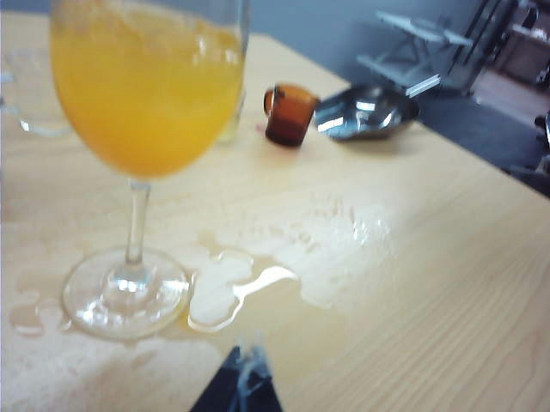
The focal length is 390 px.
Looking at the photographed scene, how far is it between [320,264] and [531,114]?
508.8cm

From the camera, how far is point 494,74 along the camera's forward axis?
4.674m

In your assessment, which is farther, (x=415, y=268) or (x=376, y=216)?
(x=376, y=216)

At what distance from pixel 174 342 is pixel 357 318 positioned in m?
0.132

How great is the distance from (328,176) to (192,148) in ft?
0.992

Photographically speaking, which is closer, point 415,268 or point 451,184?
point 415,268

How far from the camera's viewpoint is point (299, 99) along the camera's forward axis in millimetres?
474

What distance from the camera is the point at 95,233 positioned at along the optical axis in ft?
0.927

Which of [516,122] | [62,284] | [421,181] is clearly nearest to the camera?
[62,284]

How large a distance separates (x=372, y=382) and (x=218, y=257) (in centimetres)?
13.7

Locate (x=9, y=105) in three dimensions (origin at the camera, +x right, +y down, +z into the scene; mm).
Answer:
(-268, -101, 385)

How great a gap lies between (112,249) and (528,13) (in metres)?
5.425

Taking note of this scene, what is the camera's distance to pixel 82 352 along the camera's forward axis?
0.692 ft

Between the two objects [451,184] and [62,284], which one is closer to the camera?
[62,284]

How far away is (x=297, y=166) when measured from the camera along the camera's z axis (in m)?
0.453

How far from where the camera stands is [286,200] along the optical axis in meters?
0.387

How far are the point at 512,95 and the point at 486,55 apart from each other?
655mm

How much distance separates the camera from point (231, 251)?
1.007 ft

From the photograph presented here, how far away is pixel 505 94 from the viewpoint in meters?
4.580

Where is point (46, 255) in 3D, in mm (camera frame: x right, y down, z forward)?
(-153, 31, 255)

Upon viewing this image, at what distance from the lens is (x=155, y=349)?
22.4 cm

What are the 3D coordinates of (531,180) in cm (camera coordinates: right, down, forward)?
(178.4, -19.0, 280.8)

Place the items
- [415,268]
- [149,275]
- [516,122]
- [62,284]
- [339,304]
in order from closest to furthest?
[62,284] → [149,275] → [339,304] → [415,268] → [516,122]
